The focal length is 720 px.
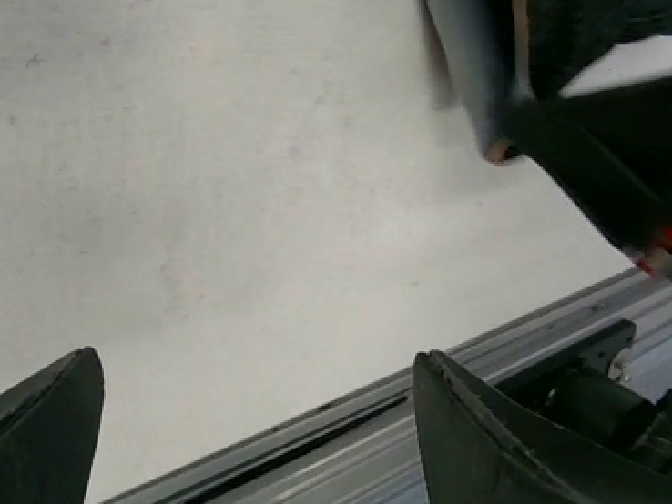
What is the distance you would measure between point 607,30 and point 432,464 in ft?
0.853

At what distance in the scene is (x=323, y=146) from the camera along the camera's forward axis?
12.40 inches

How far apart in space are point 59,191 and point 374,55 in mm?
148

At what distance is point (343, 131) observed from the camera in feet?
1.047

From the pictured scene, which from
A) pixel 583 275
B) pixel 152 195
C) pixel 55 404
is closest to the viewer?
pixel 55 404

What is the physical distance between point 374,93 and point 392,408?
20.1 centimetres

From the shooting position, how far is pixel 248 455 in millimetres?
361

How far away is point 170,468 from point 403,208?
6.70 inches

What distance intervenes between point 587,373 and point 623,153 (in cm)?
30.9

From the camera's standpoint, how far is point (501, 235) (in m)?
0.434

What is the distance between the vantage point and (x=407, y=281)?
38.9 cm

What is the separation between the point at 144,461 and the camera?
31.4cm

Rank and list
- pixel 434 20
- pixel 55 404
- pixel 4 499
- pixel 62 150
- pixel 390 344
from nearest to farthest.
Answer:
pixel 4 499
pixel 55 404
pixel 62 150
pixel 434 20
pixel 390 344

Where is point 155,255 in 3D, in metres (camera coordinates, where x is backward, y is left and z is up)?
(-0.278, 0.071, -0.002)

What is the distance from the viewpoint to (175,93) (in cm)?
25.9

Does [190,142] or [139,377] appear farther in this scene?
[139,377]

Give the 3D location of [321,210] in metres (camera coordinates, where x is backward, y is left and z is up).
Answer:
(-0.328, 0.007, 0.019)

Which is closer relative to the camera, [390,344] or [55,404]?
[55,404]

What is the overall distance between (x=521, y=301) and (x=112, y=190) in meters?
0.308

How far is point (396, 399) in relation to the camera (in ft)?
1.415

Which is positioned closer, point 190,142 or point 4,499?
point 4,499

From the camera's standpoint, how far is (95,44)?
23.3 cm

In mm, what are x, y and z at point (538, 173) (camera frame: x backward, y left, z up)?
(-435, -119, 46)
